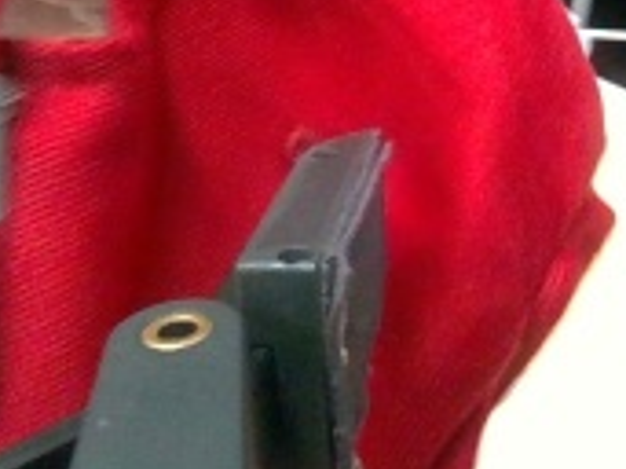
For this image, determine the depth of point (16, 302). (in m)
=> about 0.138m
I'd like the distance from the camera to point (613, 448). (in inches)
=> about 16.2in
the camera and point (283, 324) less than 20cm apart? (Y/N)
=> Y
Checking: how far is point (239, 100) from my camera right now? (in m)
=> about 0.141m
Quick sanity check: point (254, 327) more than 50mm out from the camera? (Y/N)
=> Y
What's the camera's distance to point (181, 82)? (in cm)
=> about 14.0cm
